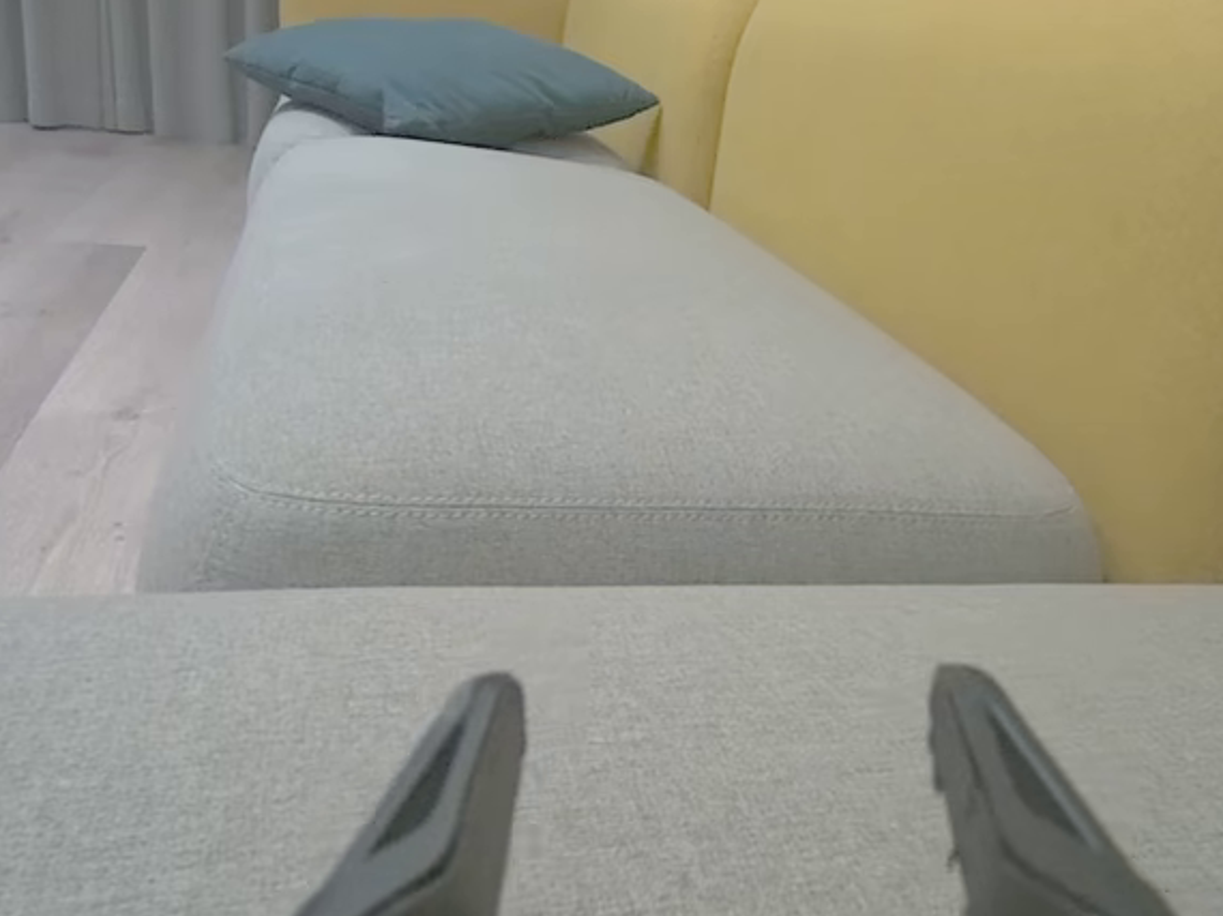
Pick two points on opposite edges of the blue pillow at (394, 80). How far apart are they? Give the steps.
Real size ≈ 59.2 cm
Edge pixels: (249, 76), (639, 87)
Apparent size = sqrt((639 - 249)^2 + (87 - 76)^2) = 390 px
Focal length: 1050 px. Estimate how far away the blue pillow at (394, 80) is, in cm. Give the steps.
Depth = focal length * real size / apparent size = 1050 * 59.2 / 390 = 159.4 cm
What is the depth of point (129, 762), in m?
0.263
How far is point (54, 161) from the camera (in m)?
2.621
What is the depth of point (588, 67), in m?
1.635
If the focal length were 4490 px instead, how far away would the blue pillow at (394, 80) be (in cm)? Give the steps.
Depth = focal length * real size / apparent size = 4490 * 59.2 / 390 = 681.6 cm
